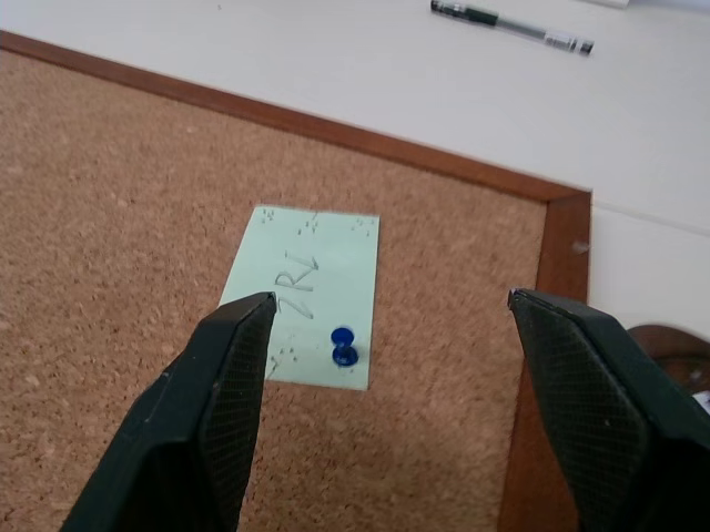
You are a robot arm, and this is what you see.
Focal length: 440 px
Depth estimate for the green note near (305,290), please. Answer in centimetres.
The range from the camera to the green note near (305,290) is 14.9 cm.
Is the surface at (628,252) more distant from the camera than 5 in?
Yes
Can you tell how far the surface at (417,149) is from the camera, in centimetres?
In this image, the depth of the surface at (417,149) is roughly 21.1 cm.
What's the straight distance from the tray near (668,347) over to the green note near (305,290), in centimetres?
The actual distance between the tray near (668,347) and the green note near (305,290) is close to 12.2 cm.
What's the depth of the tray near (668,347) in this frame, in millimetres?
The tray near (668,347) has a depth from the camera of 143 mm.
